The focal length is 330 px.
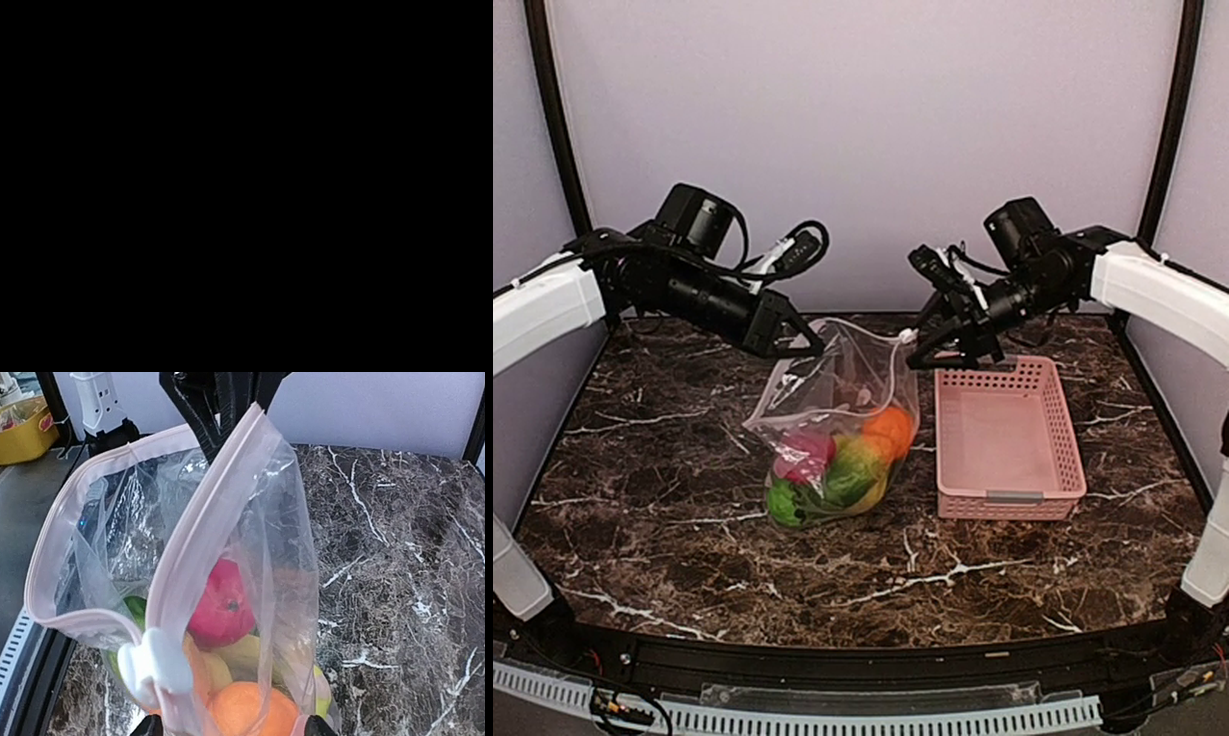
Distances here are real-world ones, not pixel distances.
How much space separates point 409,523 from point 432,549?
0.061m

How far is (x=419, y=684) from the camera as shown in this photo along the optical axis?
33.0 centimetres

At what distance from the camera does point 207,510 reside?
0.094m

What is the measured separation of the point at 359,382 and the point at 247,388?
1.956 ft

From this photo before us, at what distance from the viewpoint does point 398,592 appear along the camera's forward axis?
1.367ft

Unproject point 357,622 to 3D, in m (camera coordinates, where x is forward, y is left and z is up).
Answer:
(0.393, -0.145, -0.085)

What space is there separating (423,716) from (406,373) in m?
0.622

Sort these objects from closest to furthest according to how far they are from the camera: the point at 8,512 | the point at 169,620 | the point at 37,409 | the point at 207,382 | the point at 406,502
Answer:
1. the point at 169,620
2. the point at 207,382
3. the point at 406,502
4. the point at 8,512
5. the point at 37,409

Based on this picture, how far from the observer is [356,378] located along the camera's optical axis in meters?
0.586

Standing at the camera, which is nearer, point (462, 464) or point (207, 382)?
point (207, 382)

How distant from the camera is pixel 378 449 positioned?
2.133 ft

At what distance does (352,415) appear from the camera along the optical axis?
2.127 feet

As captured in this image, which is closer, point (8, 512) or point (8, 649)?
point (8, 649)

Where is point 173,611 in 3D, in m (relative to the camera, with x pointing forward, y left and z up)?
(0.089, 0.019, -0.016)

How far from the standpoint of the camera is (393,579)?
431 mm

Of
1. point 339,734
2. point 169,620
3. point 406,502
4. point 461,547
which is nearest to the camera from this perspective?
point 169,620

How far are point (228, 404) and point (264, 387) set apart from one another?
0.019m

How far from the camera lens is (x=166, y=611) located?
8.7 cm

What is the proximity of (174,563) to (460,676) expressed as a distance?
0.403m

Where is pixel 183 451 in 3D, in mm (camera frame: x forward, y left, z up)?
(188, 35, 61)

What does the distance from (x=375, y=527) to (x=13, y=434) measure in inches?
33.21

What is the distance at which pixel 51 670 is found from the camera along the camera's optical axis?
1.204ft
